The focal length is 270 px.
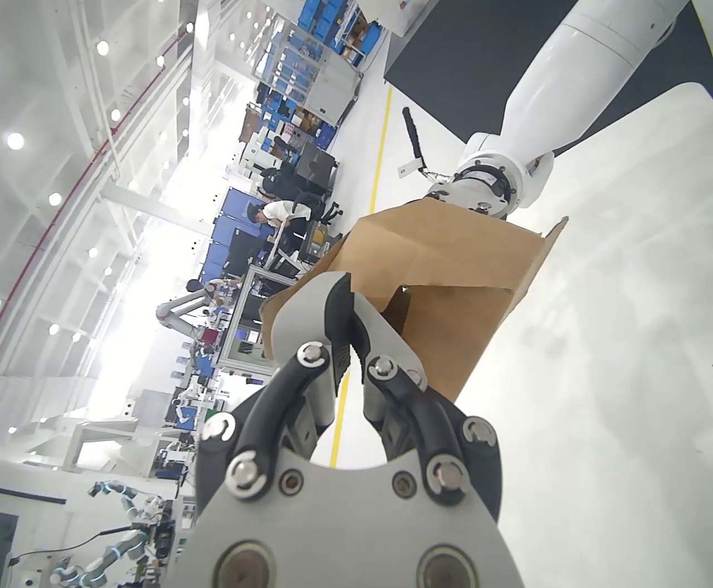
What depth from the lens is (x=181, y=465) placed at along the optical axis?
6.662 meters

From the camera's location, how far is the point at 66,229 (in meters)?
5.926

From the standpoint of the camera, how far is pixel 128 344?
693.5cm

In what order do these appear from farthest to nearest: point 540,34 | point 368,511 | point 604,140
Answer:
point 540,34, point 604,140, point 368,511

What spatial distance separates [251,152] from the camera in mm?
4302

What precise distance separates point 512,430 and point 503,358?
0.388 ft

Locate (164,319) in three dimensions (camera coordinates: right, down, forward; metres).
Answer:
(-2.190, 0.268, 3.109)

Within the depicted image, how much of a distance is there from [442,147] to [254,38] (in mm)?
8431

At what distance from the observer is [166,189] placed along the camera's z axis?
24.468 feet

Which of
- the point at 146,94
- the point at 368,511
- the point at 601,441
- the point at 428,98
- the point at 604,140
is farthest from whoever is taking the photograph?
the point at 146,94

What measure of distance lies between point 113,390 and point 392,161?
28.742 ft

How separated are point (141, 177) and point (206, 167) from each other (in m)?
1.836

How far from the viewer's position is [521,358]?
44.5cm

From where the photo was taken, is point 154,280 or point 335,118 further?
point 154,280

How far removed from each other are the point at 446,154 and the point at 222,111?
27.619 feet

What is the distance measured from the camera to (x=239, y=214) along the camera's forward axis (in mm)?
7281

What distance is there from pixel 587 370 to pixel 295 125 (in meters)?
8.410

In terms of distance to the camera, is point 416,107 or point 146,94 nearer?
point 416,107

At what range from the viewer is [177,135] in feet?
25.162

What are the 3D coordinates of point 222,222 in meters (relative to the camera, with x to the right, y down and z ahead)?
(-3.422, -2.049, 7.183)

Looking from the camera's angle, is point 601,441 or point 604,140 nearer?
point 601,441

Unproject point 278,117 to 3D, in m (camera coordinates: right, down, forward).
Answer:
(-1.847, -4.803, 6.942)

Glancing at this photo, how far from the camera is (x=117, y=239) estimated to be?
6.966 meters
